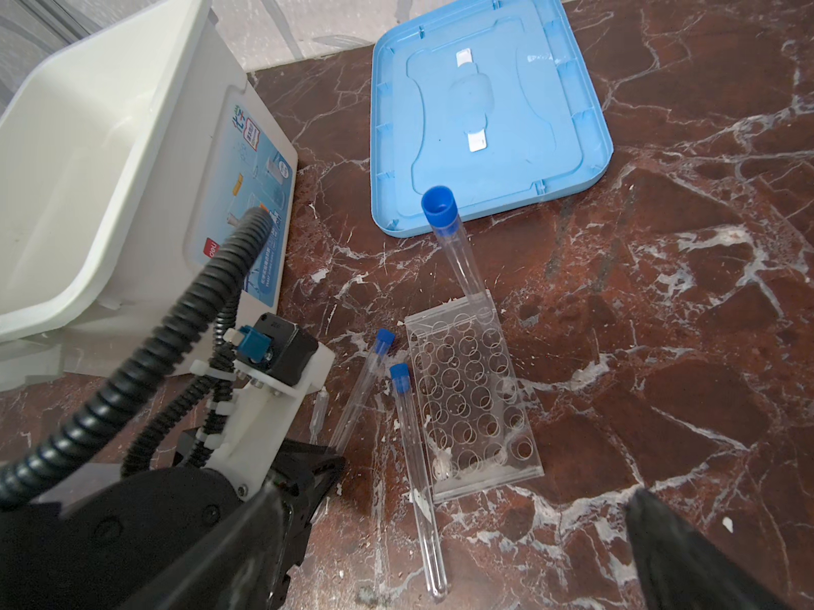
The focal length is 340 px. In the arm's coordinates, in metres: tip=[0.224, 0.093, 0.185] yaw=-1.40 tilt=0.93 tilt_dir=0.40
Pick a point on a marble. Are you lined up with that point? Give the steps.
Marble: pixel (724, 297)
Where the gripper would land if lowered straight down: (518, 484)
Gap right in the image ≈ 0.166 m
Gap up in the image ≈ 0.121 m
Image right, in the arm's axes = (cos(yaw), sin(yaw)) = (cos(-1.40), sin(-1.40)) = (0.170, -0.985)
Image up, in the arm's axes = (-sin(yaw), cos(yaw)) = (0.985, 0.170)
Move = gap right × image right + gap up × image up = 0.166 × (0.170, -0.985) + 0.121 × (0.985, 0.170) = (0.147, -0.143) m
New position = tip + move = (0.224, 0.093) + (0.147, -0.143) = (0.371, -0.050) m
Distance to move = √(0.147² + (-0.143)²) = 0.205 m
Lined up (within 0.02 m)? 0.205 ≥ 0.02, so no
